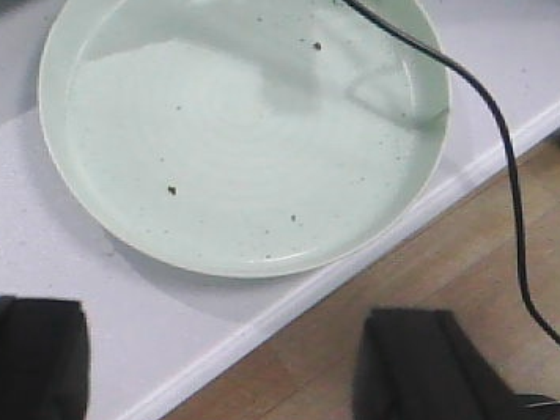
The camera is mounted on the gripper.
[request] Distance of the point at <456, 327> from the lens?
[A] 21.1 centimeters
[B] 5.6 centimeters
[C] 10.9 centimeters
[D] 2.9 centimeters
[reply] [C]
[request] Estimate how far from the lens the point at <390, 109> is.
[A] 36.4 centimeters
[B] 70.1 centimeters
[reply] [A]
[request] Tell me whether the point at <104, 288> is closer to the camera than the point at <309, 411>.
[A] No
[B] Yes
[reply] [B]
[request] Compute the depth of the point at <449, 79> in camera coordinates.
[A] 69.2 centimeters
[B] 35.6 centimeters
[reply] [B]
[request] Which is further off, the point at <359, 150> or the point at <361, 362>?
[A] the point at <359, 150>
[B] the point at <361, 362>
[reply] [A]
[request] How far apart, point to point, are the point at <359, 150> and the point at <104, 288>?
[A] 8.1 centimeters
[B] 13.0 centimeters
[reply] [B]
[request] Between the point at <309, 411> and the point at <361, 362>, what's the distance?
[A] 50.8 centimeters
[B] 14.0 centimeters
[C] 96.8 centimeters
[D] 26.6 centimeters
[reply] [C]
